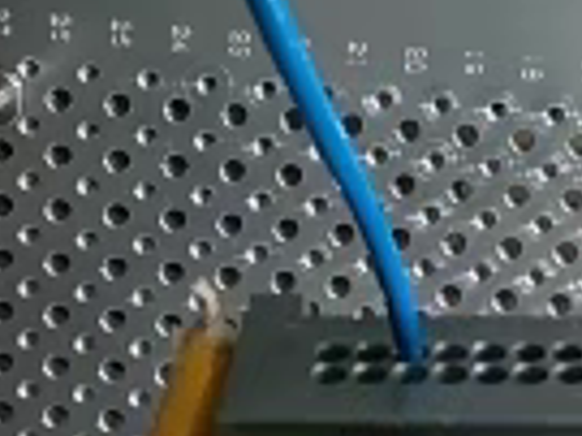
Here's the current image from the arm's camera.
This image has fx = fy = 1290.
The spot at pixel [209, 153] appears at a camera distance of 45.6 cm.
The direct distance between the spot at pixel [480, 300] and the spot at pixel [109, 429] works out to 14.7 cm.
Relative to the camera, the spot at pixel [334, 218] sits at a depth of 45.9 cm.
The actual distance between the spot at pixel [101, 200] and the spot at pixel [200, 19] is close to 7.4 cm.
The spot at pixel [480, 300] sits 46.6 cm from the camera.
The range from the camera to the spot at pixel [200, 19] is 44.1 cm.
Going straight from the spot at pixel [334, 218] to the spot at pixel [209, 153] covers 4.9 cm.
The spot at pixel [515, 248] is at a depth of 45.9 cm.
